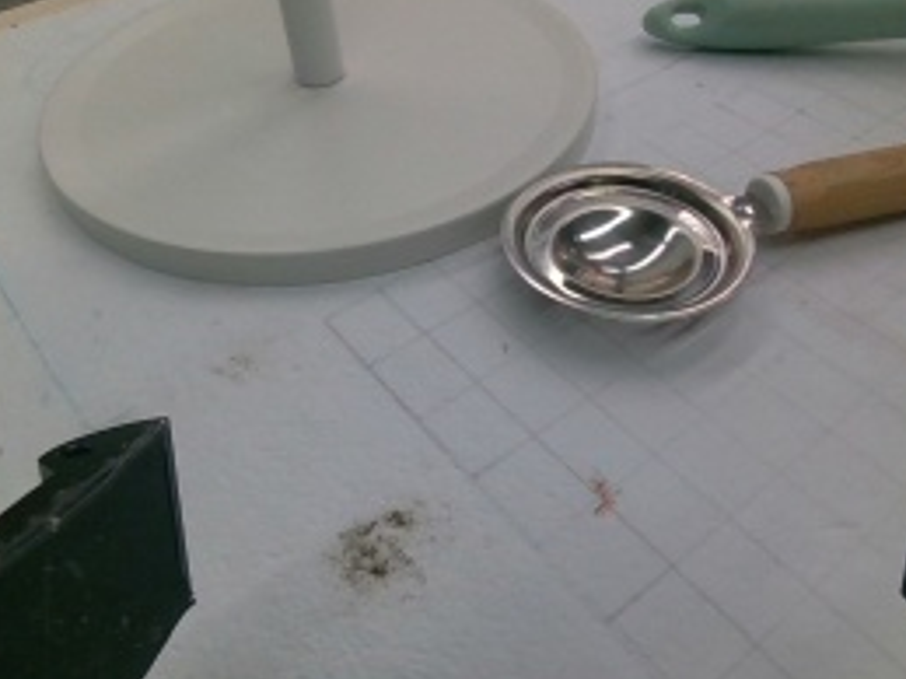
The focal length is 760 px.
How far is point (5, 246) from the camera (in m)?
0.253
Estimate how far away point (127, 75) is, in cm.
29.9
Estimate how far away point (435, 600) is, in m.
0.170
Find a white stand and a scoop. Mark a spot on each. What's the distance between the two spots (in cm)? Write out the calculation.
White stand: at (250, 173), depth ~ 25.4 cm
Scoop: at (631, 243), depth ~ 22.3 cm
Offset across the image ~ 12.5 cm
Depth offset = 25.4 - 22.3 = 3.1 cm
Total distance = sqrt(offset across the image**2 + depth offset**2) = sqrt(12.5**2 + 3.1**2) = 12.9 cm
